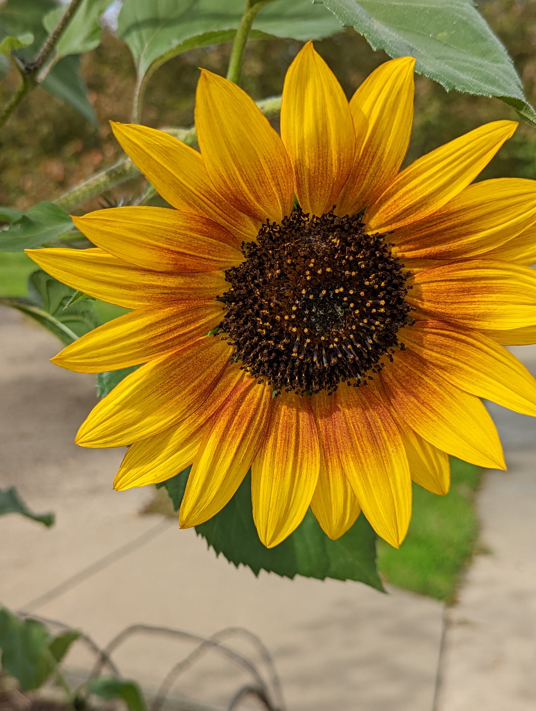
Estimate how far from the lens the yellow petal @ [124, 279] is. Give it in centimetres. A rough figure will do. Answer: 27 cm.
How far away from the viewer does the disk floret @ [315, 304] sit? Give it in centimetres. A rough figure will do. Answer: 32 cm.
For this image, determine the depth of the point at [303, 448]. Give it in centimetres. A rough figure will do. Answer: 30 cm.
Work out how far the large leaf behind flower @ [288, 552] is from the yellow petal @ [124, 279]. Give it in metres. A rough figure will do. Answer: 0.12 m.
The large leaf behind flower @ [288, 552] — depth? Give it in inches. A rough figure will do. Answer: 13 in.
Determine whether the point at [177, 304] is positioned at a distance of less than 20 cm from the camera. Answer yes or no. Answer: No.
